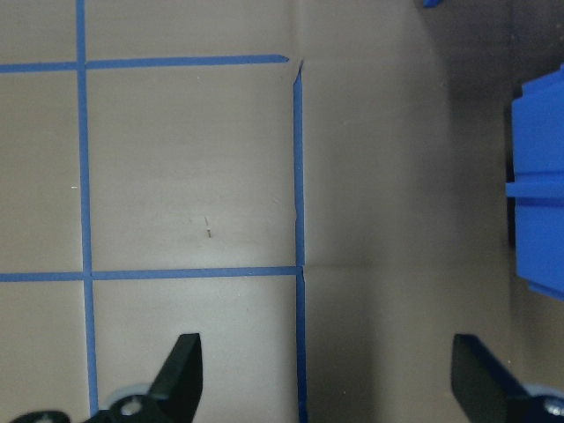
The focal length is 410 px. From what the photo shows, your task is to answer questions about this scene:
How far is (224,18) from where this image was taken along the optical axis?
0.491 m

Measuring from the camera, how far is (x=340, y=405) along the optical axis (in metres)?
0.507

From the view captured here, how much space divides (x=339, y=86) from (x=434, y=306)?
0.292m

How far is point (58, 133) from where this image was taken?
0.498 meters

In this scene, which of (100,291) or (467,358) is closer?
(467,358)

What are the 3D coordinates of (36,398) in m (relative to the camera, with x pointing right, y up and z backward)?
(-0.314, -0.235, -0.511)

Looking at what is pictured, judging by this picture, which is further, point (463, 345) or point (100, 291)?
point (100, 291)

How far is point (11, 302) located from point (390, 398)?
48.8 centimetres

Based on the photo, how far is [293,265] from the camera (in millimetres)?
501

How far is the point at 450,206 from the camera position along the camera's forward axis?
1.630 feet

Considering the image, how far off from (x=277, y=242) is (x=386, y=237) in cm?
13.4

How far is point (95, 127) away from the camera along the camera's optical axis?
0.498 m

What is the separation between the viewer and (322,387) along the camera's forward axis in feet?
1.661

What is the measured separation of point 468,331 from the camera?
50.2cm

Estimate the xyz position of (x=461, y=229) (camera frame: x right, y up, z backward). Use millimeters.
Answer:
(214, -22, -498)

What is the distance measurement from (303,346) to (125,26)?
44.7 centimetres

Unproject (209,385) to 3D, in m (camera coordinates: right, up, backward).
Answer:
(-0.095, -0.216, -0.508)

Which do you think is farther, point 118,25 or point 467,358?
point 118,25

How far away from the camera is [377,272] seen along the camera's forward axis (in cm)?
50.1

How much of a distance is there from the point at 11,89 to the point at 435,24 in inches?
20.51

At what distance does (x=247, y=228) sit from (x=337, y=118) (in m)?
0.173
